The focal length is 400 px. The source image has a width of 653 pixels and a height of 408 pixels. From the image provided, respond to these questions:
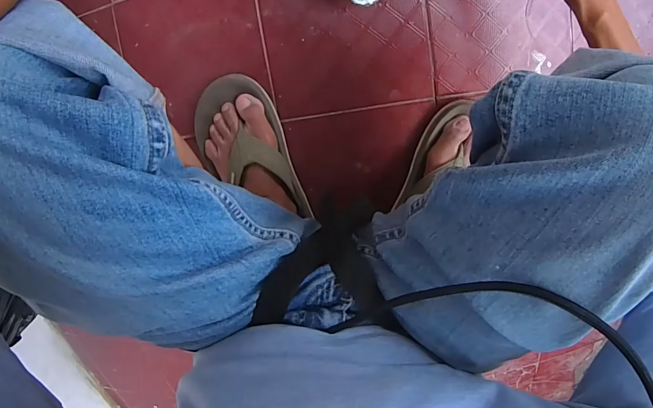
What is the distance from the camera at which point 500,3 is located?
0.411m

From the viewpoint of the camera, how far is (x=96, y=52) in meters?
0.200

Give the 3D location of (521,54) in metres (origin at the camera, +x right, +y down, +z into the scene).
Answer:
(0.246, -0.183, 0.438)

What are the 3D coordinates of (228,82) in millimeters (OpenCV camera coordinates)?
(-120, -141, 456)

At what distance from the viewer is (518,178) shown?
17.0 cm

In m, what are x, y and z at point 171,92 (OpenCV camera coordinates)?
(-0.207, -0.140, 0.489)

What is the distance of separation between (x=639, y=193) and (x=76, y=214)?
9.80 inches

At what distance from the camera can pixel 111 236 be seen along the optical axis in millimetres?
188

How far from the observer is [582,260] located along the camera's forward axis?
155 millimetres

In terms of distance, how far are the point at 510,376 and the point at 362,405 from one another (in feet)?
2.296

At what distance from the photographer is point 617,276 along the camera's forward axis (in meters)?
0.147

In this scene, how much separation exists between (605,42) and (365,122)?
1.021 feet

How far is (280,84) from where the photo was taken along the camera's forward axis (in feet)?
1.564

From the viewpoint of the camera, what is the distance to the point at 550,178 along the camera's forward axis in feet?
0.508

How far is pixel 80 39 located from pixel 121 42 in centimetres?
31.3

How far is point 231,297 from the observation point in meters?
0.289
